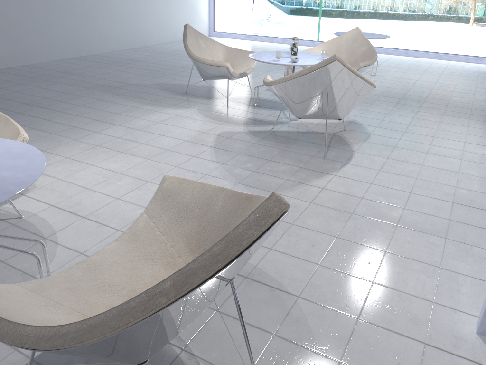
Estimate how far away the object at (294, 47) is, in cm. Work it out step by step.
Edge pixels: (294, 36), (293, 55)
Actual size ≈ 18.4 cm
Size in pixels = √((294 − 293)² + (55 − 36)²) = 19 px
Focal length ≈ 420 px
Depth = focal length × actual size / size in pixels = 420 × 18.4 / 19 = 406.7 cm
